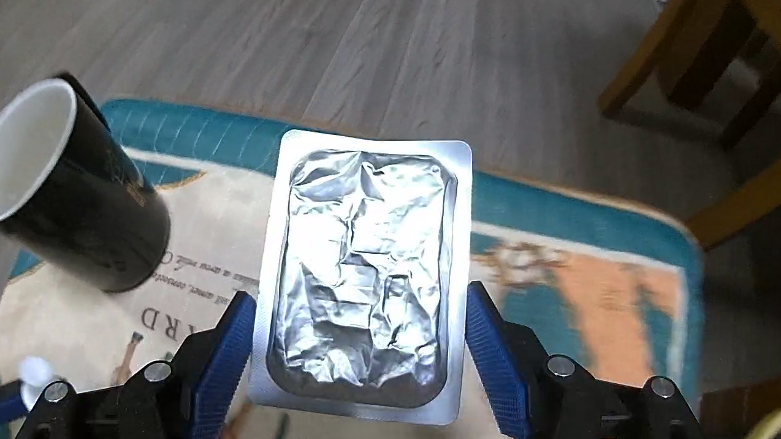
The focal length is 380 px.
Determine the physical width of the crinkled silver foil blister pack. (in mm) Answer in JSON. -> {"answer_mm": 65}
Based on this photo, what's the distance between the black paper cup at column 65, row 187 and the cloth-covered bench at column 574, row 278? (in mm) Answer in JSON. -> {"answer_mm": 275}
Figure out whether the crinkled silver foil blister pack or the cloth-covered bench is nearer the camera. Answer in JSON. -> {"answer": "crinkled silver foil blister pack"}
